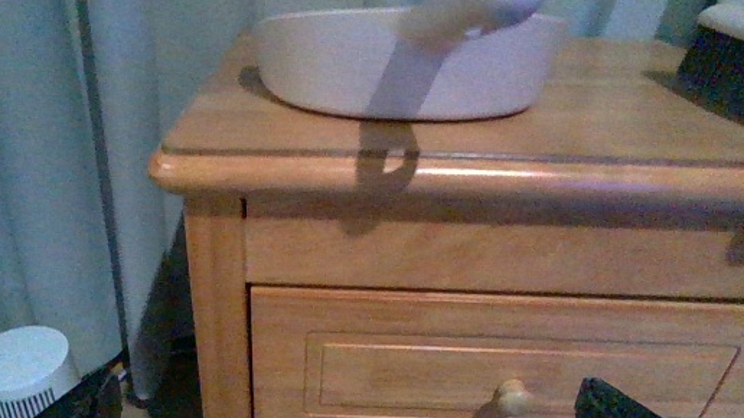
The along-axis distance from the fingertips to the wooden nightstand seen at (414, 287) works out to 23.3 cm.
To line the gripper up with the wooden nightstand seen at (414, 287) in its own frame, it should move 6.6 cm right and 12.0 cm down.
